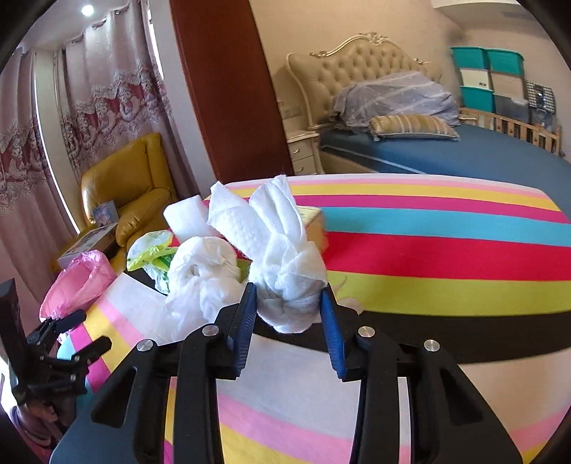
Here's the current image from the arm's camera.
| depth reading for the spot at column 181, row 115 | 122 centimeters |
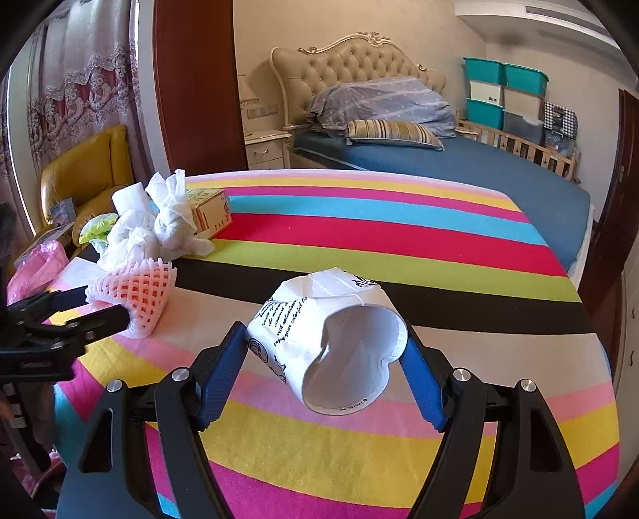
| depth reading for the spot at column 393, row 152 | 110 centimeters |
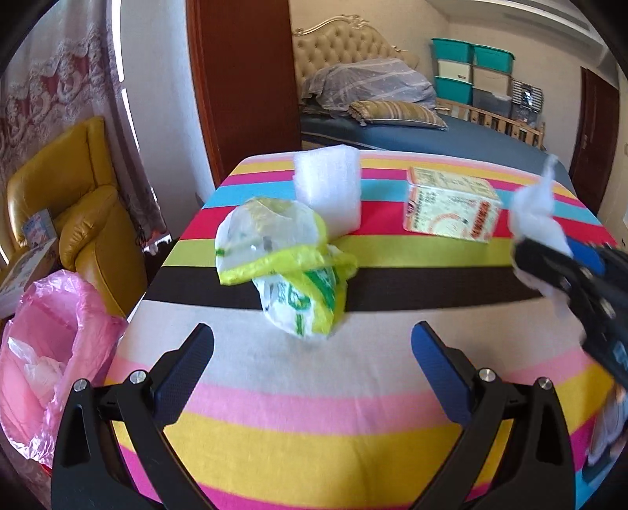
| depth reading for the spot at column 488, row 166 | 37 centimeters |
